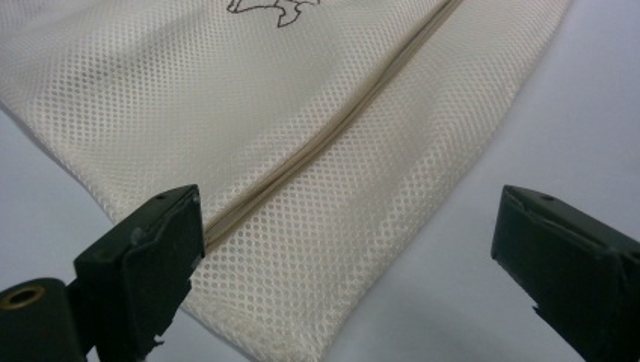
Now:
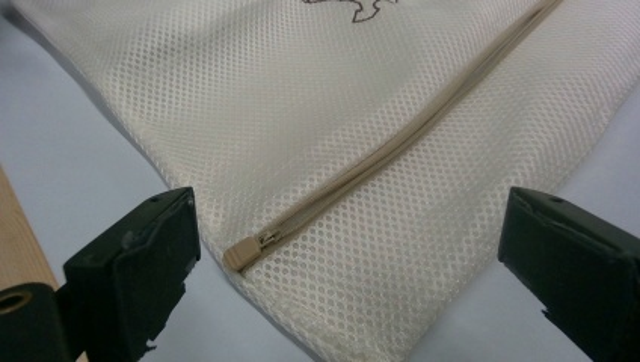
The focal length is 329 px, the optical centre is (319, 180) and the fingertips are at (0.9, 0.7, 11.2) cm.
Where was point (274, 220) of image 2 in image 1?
[204, 227]
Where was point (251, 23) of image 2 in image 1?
[178, 38]
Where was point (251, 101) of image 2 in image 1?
[182, 115]
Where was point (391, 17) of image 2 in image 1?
[312, 18]
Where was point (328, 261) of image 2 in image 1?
[256, 261]
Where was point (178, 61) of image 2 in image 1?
[106, 83]
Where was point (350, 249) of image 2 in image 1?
[278, 246]
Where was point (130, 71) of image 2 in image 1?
[55, 99]
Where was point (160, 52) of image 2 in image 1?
[85, 76]
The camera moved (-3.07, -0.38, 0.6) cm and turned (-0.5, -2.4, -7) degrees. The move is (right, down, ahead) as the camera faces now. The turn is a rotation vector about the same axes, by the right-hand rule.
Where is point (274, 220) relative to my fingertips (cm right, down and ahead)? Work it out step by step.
Match in image 1: (204, 227)
Lens distortion: small
With the camera's turn undone = (204, 227) rotated by (0.5, 2.4, 7) degrees = (215, 210)
Shift in x = 215 - 274 = -59 px
Pixels from centre = 215 - 319 = -104 px
Depth = (focal length * move right - pixels from centre * move ahead) / shift = (329 * (-3.07) - (-104) * 0.6) / (-59) = (-1010.03 - (-62.4)) / (-59) = -947.63 / (-59) = 16.1 cm
Right of the camera = (x - centre x) * depth / focal length = (274 - 319) * 16.1 / 329 = -2.2 cm
Down from the camera = (y - centre y) * depth / focal length = (220 - 180) * 16.1 / 329 = 2.0 cm
From the fingertips = (right, down, depth) - fingertips = (-2.2, 2.0, 16.1) - (0.9, 0.7, 11.2) = (-3.1, 1.3, 4.9) cm
Between the fingers? no
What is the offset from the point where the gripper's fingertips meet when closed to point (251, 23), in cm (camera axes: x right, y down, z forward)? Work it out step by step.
Match in image 1: (178, 38)
Lens distortion: small
With the camera's turn undone = (178, 38) rotated by (0.5, 2.4, 7) degrees = (212, 22)
Shift in x = 212 - 251 = -39 px
Pixels from centre = 212 - 319 = -107 px
Depth = (focal length * move right - pixels from centre * move ahead) / shift = (329 * (-3.07) - (-107) * 0.6) / (-39) = (-1010.03 - (-64.2)) / (-39) = -945.83 / (-39) = 24.3 cm
Right of the camera = (x - centre x) * depth / focal length = (251 - 319) * 24.3 / 329 = -5.0 cm
Down from the camera = (y - centre y) * depth / focal length = (23 - 180) * 24.3 / 329 = -11.6 cm
From the fingertips = (right, down, depth) - fingertips = (-5.0, -11.6, 24.3) - (0.9, 0.7, 11.2) = (-5.9, -12.3, 13.1) cm
Between the fingers? no
